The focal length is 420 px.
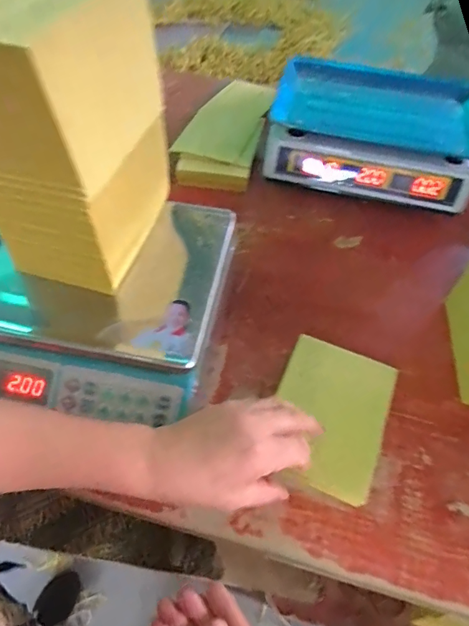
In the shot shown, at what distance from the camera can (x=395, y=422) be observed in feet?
1.546

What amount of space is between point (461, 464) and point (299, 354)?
200mm

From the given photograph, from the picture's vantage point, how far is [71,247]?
39.5 cm

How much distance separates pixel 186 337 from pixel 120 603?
105.7cm

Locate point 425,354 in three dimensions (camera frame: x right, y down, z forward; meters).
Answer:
(0.229, 0.050, 0.522)

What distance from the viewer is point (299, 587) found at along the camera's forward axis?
2.577 feet

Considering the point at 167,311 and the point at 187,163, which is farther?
the point at 187,163

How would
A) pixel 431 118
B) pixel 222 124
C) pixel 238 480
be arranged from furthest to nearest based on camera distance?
pixel 222 124, pixel 431 118, pixel 238 480

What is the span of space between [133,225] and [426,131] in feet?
1.607

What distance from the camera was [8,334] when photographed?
0.397 meters

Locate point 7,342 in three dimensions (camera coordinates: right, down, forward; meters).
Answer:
(-0.220, 0.029, 0.402)

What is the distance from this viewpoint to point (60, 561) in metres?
1.091

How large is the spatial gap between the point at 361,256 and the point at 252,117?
373mm

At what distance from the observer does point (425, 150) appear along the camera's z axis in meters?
0.652

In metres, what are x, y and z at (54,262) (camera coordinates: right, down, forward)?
(-0.178, -0.050, 0.414)

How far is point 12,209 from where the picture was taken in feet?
1.254

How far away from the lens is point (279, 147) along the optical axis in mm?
683

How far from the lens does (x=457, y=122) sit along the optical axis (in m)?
0.677

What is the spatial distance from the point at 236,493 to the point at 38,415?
0.160 m

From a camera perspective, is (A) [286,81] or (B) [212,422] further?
(A) [286,81]

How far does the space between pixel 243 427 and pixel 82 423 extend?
123mm

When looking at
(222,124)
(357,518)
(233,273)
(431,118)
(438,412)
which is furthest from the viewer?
(222,124)

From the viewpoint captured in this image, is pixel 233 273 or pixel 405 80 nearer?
pixel 233 273
